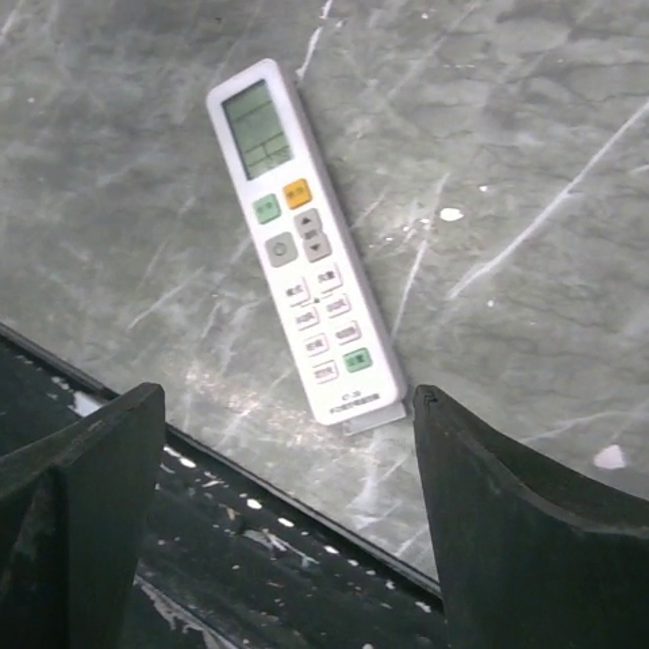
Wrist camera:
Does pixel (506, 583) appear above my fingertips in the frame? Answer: No.
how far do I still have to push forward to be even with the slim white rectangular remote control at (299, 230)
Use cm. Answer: 9.4 cm.
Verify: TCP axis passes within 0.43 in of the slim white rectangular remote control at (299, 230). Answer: No.
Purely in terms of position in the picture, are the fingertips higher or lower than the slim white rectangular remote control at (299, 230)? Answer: Lower.
